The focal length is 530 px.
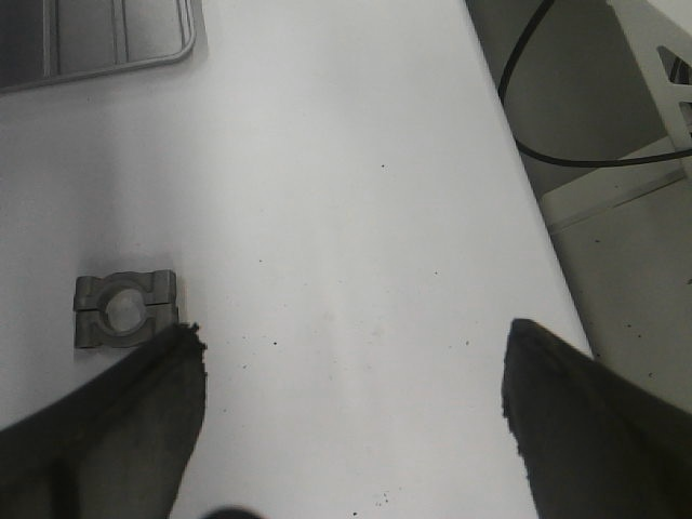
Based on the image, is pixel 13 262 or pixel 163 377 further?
pixel 13 262

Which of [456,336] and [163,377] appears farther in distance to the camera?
[456,336]

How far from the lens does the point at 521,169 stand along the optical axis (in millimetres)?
320

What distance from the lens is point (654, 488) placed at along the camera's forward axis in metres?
0.066

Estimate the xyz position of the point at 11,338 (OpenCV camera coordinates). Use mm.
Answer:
(-182, 56, 290)

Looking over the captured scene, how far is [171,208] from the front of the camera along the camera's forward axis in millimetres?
313

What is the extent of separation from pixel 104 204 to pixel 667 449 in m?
0.311

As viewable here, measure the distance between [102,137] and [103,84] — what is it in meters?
0.038

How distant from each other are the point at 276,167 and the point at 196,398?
0.225m

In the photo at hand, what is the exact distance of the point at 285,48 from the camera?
1.141 feet

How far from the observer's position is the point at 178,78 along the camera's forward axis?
34.1 centimetres

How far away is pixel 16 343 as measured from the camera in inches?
11.37

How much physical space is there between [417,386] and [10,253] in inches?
9.49

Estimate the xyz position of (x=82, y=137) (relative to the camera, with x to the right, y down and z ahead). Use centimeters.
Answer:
(-16.2, -6.0, 32.8)

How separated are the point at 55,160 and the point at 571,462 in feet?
1.077

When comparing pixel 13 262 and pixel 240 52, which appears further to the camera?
pixel 240 52

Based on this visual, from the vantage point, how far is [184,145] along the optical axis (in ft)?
1.069

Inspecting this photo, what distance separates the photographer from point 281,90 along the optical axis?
338mm

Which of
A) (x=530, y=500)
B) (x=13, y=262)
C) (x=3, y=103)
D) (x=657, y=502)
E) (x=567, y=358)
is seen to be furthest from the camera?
(x=3, y=103)

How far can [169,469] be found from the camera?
3.88 inches

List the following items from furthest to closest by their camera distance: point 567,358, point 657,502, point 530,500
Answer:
point 530,500
point 567,358
point 657,502

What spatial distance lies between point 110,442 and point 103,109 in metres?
0.302

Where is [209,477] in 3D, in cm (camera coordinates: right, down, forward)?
(-6.9, 12.1, 26.8)
